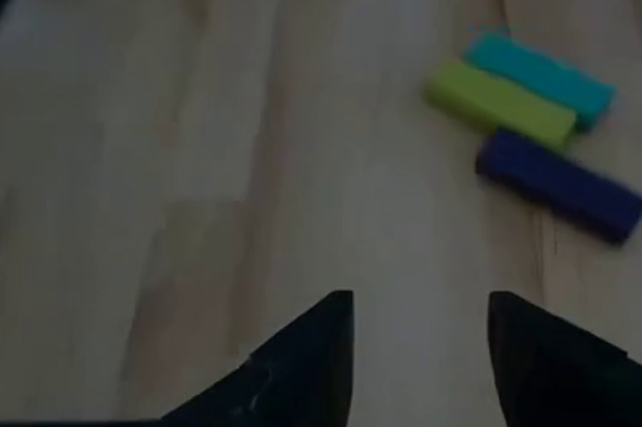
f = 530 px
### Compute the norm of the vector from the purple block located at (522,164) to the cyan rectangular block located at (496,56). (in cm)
approximately 6.9 cm

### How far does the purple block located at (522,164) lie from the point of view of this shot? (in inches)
approximately 9.7 in

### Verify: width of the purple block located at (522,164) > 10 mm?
yes

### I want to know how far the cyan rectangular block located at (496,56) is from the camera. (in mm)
approximately 278 mm

